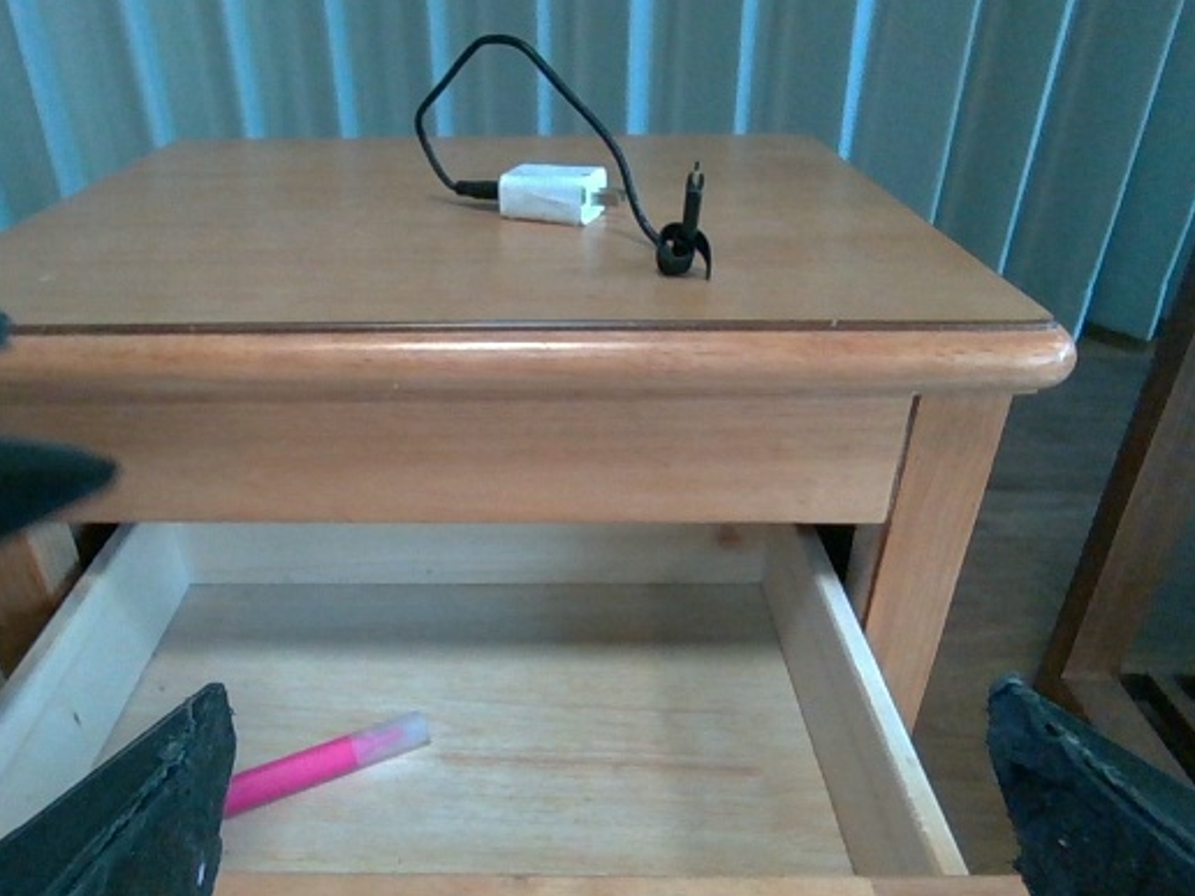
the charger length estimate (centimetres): 5.4
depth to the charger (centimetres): 46.1
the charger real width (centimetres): 3.0
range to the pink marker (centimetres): 41.6
